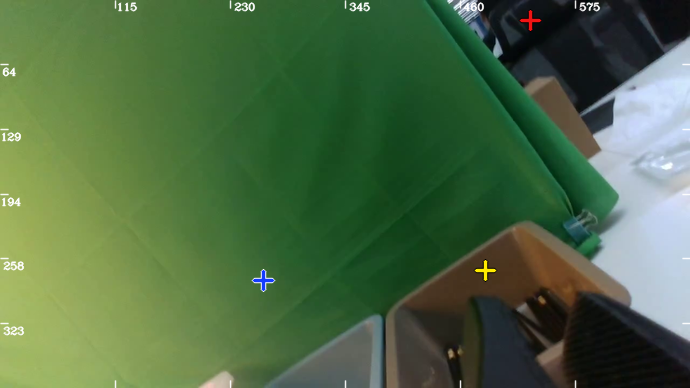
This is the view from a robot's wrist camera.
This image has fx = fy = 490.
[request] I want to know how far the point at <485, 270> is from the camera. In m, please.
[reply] 0.635m
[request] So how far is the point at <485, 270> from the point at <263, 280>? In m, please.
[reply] 0.308m
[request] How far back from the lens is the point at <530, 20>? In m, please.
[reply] 1.523m
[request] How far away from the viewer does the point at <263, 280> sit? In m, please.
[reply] 0.700m
